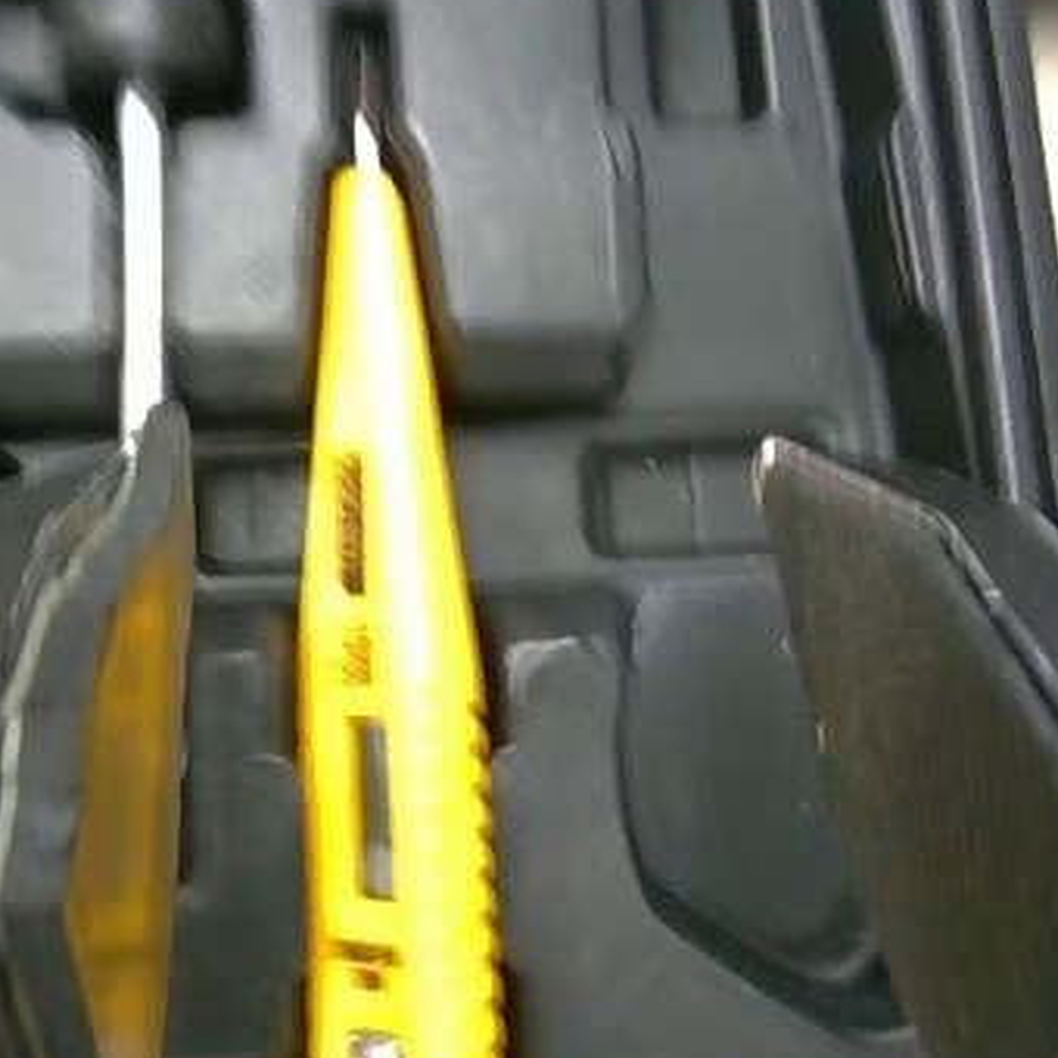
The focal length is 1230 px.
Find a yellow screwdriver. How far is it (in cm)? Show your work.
Location: (384, 645)
Edge pixels: (296, 660), (476, 655)
Apparent span = sqrt((476 - 296)^2 + (660 - 655)^2) = 180 px
Physical span: about 1.7 cm
Distance from the camera = focal length * physical span / apparent span = 1230 * 1.7 / 180 = 11.6 cm
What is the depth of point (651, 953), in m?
0.111
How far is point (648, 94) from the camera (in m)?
0.134
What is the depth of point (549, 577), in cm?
12.1
